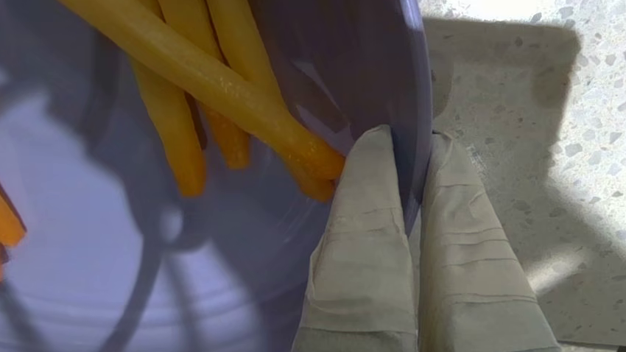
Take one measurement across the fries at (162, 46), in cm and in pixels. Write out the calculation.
Physical size ≈ 1.2 cm
Endpoints: (148, 67), (174, 31)
Size in pixels = sqrt((174 - 148)^2 + (67 - 31)^2) = 44 px
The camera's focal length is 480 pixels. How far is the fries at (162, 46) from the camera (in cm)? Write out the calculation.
Distance = focal length * physical size / size in pixels = 480 * 1.2 / 44 = 13.1 cm
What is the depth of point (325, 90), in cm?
13.9
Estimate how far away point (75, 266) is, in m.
0.169
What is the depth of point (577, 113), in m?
0.133
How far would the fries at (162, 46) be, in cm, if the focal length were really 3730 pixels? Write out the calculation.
Distance = focal length * physical size / size in pixels = 3730 * 1.2 / 44 = 101.7 cm
